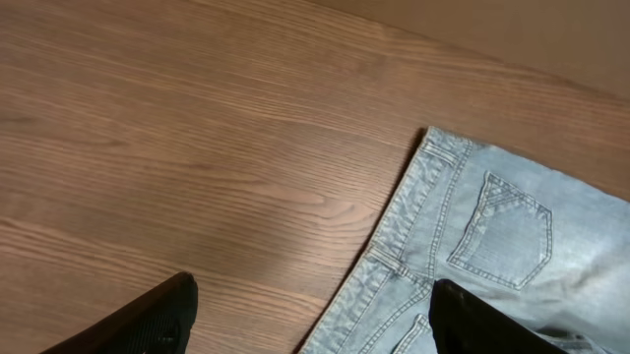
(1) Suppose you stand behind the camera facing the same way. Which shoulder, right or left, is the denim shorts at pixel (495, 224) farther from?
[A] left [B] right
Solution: [A]
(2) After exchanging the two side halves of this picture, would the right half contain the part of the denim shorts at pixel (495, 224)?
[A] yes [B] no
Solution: [B]
